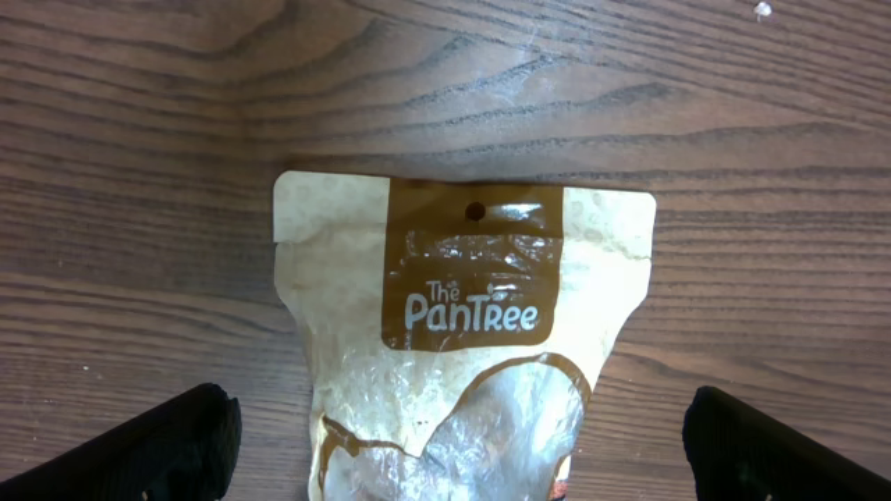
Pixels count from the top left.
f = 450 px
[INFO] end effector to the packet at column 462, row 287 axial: 0.079m.
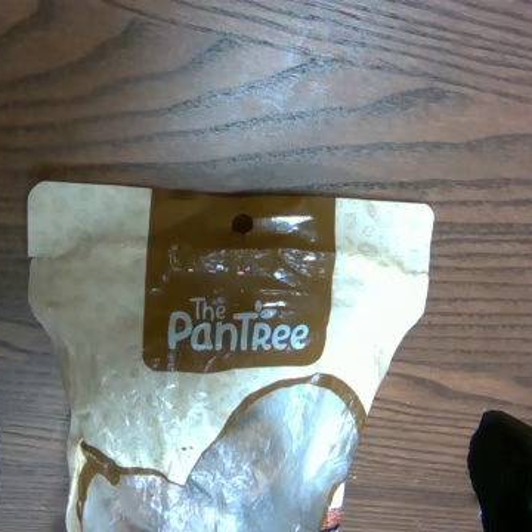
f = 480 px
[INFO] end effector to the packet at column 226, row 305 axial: 0.079m.
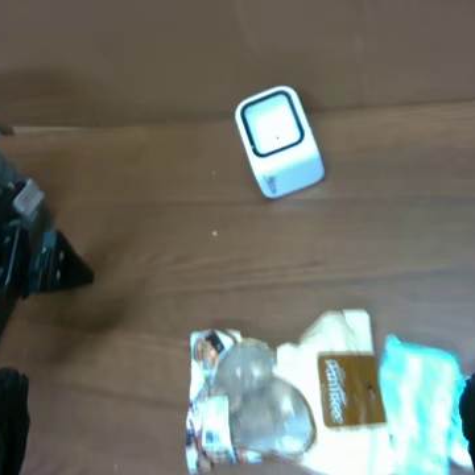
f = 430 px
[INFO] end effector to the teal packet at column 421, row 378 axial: 0.247m.
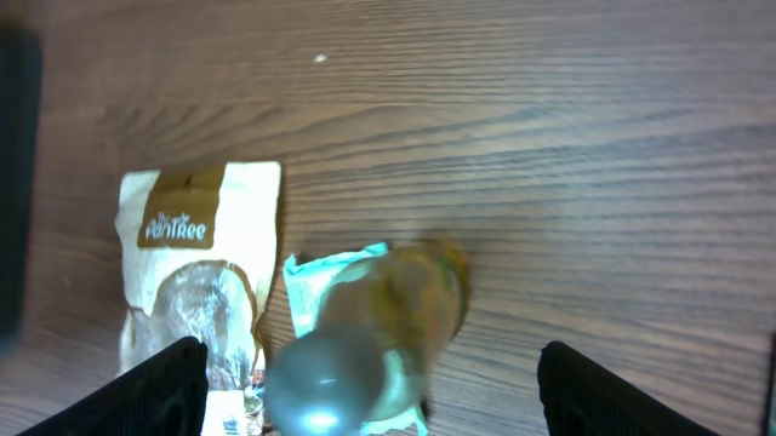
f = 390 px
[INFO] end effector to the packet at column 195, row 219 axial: 0.185m.
